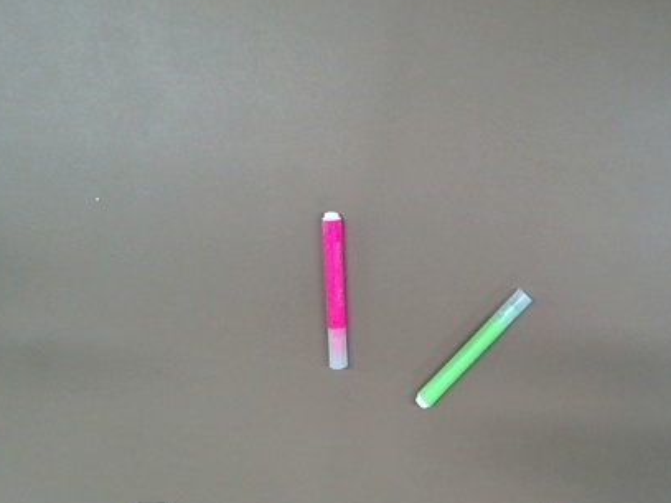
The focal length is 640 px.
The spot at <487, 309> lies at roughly 537 mm from the camera.
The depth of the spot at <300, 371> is 560 mm.
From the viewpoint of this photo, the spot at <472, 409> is 548 mm away.
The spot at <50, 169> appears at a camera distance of 563 mm.
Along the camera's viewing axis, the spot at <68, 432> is 588 mm out.
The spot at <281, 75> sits 535 mm from the camera.
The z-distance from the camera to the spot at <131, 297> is 568 mm.
